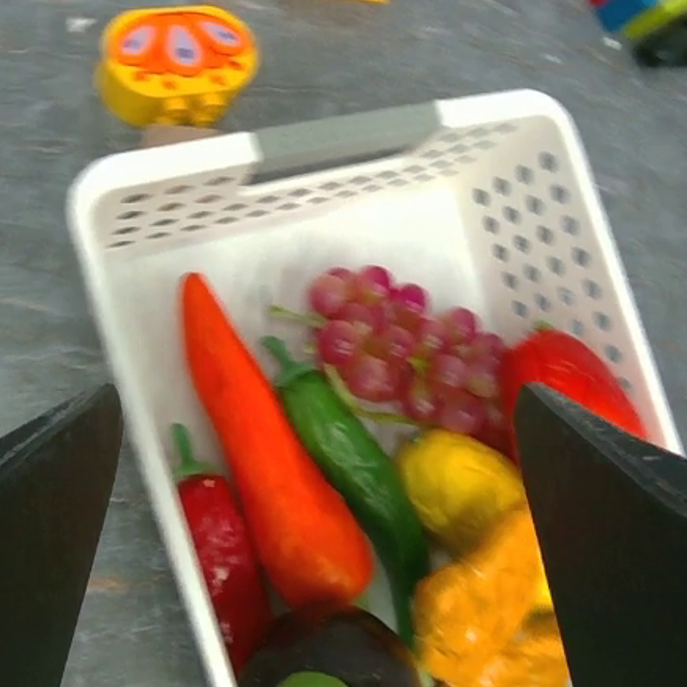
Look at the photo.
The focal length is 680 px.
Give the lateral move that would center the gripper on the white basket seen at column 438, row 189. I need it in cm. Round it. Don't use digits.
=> six centimetres right
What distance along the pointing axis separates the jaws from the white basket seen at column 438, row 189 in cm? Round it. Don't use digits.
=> twenty centimetres
